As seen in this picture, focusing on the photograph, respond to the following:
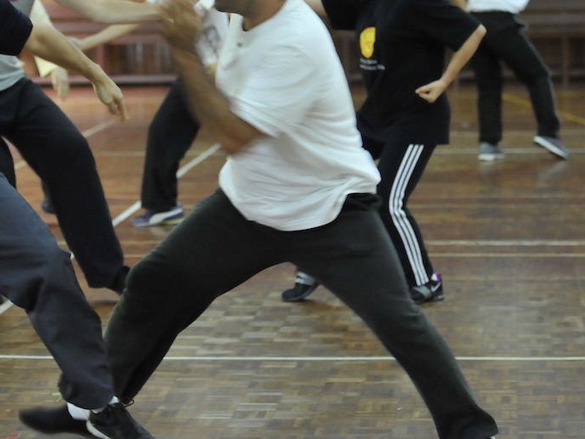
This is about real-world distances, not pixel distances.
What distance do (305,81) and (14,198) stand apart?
37.2 inches

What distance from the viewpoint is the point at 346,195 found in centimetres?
383

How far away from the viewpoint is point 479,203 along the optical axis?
324 inches

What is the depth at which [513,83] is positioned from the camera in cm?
1491

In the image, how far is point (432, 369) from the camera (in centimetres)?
385

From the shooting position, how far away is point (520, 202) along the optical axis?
8.20 meters

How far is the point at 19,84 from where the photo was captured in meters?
5.67

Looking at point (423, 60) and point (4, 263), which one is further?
point (423, 60)

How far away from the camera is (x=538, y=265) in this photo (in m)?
6.57

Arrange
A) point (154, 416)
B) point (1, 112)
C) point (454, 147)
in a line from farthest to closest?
1. point (454, 147)
2. point (1, 112)
3. point (154, 416)

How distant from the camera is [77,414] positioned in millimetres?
4112

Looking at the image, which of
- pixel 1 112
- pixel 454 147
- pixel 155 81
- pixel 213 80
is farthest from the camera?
pixel 155 81

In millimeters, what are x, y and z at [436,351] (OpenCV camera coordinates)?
(397, 363, 3840)

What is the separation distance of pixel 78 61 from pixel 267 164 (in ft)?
2.56

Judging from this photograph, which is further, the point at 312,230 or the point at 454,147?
the point at 454,147

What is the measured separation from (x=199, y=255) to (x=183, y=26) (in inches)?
30.6

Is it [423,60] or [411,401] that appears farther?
[423,60]

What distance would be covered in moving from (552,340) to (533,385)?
60cm

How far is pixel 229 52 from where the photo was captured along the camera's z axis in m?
3.82

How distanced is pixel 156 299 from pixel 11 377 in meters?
1.15

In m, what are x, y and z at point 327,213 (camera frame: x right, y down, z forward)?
(0.10, -0.02, 3.80)

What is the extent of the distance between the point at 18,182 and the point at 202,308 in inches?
211

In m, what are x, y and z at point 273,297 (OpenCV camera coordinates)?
(-0.08, 0.34, 6.04)
